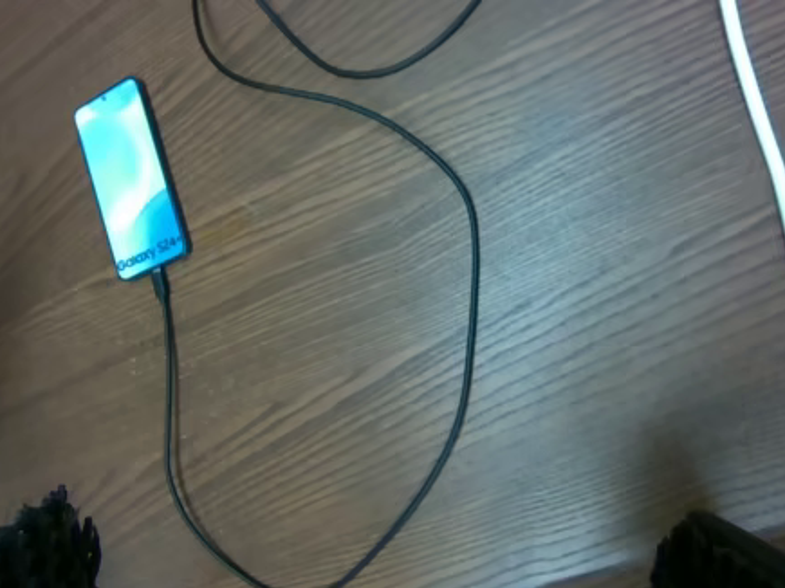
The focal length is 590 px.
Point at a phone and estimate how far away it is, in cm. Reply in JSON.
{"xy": [125, 154], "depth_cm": 48.5}
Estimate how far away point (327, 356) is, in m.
0.442
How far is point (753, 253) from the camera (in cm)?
34.8
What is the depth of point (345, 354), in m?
0.437
